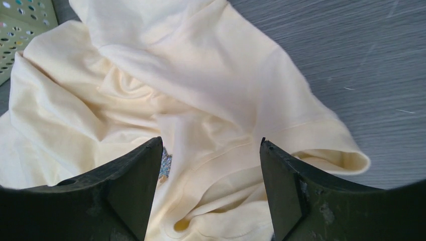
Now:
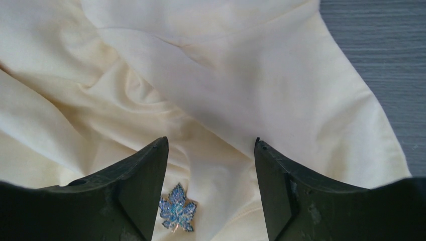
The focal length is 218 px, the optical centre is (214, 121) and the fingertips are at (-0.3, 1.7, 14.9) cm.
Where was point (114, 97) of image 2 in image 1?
[113, 89]
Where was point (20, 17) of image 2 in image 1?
[62, 53]
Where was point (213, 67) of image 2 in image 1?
[169, 57]
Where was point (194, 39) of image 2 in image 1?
[153, 43]
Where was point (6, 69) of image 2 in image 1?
[56, 81]
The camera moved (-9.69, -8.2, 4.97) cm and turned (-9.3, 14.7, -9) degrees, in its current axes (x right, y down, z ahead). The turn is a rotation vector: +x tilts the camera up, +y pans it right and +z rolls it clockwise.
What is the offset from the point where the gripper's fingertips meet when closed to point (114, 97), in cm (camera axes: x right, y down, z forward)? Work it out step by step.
Same point in image 1: (113, 89)
Lens distortion: small
Without the rotation = (113, 89) rotated by (9.3, -14.7, 9) degrees = (38, 18)
Shift in y = 18 - 97 = -79 px
Pixels from centre = 18 - 121 = -103 px
Depth = (focal length * move down - pixels from centre * move ahead) / shift = (218 * (-8.2) - (-103) * 4.97) / (-79) = (-1787.6 - (-511.91)) / (-79) = -1275.69 / (-79) = 16.1 cm
Right of the camera = (x - centre x) * depth / focal length = (114 - 214) * 16.1 / 218 = -7.4 cm
Down from the camera = (y - centre y) * depth / focal length = (97 - 121) * 16.1 / 218 = -1.8 cm
Offset = (right, down, depth) - fingertips = (-7.4, -1.8, 16.1) - (-0.3, 1.7, 14.9) = (-7.1, -3.5, 1.2) cm
Would the fingertips close on that exact spot? no
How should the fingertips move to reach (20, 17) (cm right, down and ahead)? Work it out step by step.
Same point in image 1: (62, 53)
Lens distortion: small
Without the rotation = (62, 53) rotated by (9.3, -14.7, 9) degrees = (-41, -52)
Shift in y = -52 - 17 = -69 px
Pixels from centre = -52 - 121 = -173 px
Depth = (focal length * move down - pixels from centre * move ahead) / shift = (218 * (-8.2) - (-173) * 4.97) / (-69) = (-1787.6 - (-859.81)) / (-69) = -927.79 / (-69) = 13.4 cm
Right of the camera = (x - centre x) * depth / focal length = (20 - 214) * 13.4 / 218 = -11.9 cm
Down from the camera = (y - centre y) * depth / focal length = (17 - 121) * 13.4 / 218 = -6.4 cm
Offset = (right, down, depth) - fingertips = (-11.9, -6.4, 13.4) - (-0.3, 1.7, 14.9) = (-11.6, -8.1, -1.5) cm
Would the fingertips close on that exact spot? no
